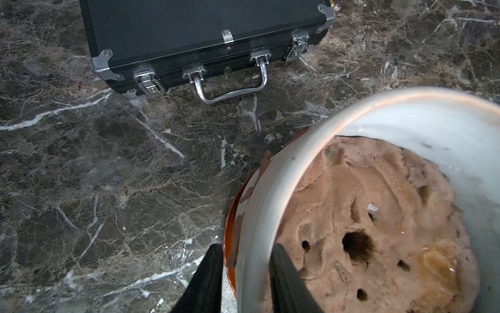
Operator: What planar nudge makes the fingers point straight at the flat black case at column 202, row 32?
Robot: 5 centimetres to the left and 11 centimetres up.
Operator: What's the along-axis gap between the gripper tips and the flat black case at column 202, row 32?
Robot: 18 centimetres.
